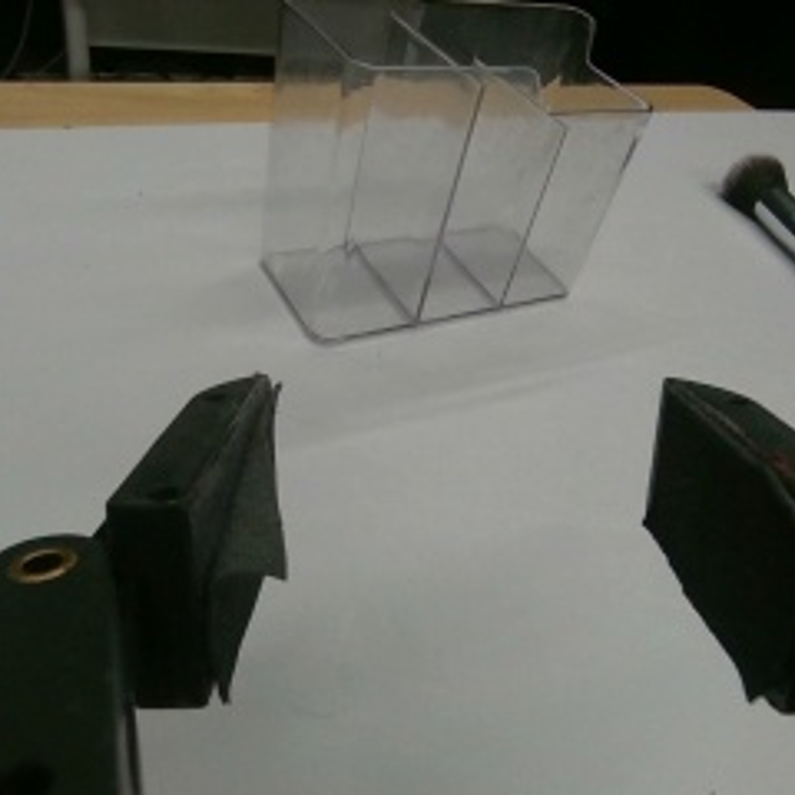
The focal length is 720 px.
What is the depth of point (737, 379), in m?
0.301
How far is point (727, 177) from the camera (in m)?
0.424
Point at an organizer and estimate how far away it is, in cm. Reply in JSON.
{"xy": [455, 127], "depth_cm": 22.1}
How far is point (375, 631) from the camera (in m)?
0.184
